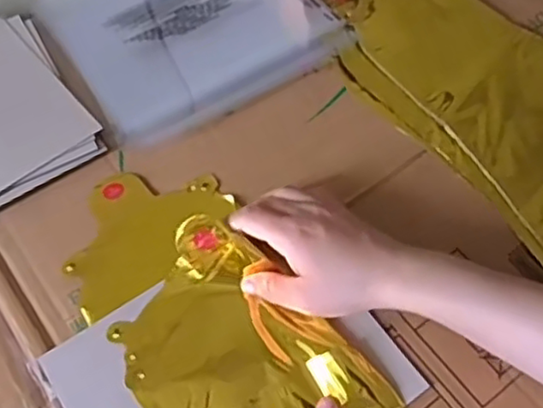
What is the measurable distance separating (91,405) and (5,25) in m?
0.356

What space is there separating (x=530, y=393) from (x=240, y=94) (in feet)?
1.052

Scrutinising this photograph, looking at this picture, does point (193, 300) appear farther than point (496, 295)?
Yes

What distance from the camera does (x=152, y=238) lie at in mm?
492

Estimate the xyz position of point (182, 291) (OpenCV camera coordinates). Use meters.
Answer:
(-0.059, 0.060, 0.464)

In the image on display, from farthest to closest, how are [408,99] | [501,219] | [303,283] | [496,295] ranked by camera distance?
[408,99], [501,219], [303,283], [496,295]

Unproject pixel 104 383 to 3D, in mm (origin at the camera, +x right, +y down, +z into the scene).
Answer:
(-105, 114, 440)

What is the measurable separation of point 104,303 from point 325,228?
6.44 inches

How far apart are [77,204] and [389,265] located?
24.3 centimetres

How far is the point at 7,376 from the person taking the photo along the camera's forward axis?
0.452 m

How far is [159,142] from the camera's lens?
541mm

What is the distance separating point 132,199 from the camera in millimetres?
510

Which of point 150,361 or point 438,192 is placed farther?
point 438,192

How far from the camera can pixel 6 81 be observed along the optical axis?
57.4cm

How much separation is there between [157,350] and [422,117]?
0.267 meters

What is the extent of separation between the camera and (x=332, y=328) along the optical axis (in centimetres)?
44.3

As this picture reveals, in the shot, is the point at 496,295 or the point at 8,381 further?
the point at 8,381

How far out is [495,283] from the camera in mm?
388

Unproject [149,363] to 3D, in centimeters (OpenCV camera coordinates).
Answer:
(-7.7, 10.1, 43.6)

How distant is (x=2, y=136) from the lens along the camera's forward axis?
1.800 feet

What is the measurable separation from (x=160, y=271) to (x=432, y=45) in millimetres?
295

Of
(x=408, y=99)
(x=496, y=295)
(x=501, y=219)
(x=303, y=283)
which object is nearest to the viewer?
(x=496, y=295)

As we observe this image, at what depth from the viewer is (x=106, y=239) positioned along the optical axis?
0.495m
